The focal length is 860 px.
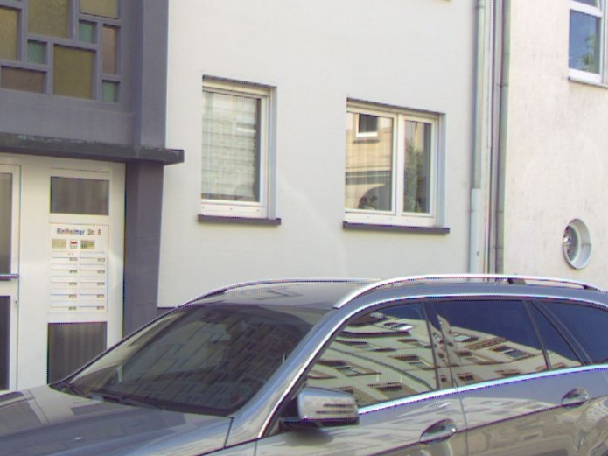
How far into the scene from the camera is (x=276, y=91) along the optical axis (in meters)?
9.45

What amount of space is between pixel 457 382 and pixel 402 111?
7356 millimetres

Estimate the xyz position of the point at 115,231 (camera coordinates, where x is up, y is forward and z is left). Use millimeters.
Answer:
(-25, 8098, 1816)

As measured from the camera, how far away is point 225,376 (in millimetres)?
4907

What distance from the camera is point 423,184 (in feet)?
37.0

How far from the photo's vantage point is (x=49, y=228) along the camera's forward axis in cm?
760

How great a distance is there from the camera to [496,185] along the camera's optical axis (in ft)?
38.9

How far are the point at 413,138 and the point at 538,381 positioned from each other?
7560 millimetres

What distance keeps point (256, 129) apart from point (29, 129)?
2848 mm

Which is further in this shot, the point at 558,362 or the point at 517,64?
the point at 517,64

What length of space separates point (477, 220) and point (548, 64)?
2.62 meters

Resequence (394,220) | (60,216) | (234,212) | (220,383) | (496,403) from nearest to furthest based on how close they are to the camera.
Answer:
(496,403)
(220,383)
(60,216)
(234,212)
(394,220)

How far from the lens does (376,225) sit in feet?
34.4

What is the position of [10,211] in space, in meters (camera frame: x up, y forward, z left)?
(0.15, 7.36, 2.61)

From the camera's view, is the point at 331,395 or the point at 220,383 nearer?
the point at 331,395

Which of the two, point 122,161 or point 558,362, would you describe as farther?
point 122,161

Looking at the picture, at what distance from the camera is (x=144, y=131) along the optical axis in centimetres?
801

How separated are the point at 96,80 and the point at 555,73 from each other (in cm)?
724

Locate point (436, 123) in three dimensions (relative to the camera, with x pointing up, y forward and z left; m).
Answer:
(1.24, 11.25, -1.59)

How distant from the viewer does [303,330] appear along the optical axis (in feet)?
11.5

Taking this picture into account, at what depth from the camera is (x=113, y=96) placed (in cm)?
793

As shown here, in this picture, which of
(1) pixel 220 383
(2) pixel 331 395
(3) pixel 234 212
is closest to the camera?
(2) pixel 331 395

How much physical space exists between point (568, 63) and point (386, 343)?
10.2 m
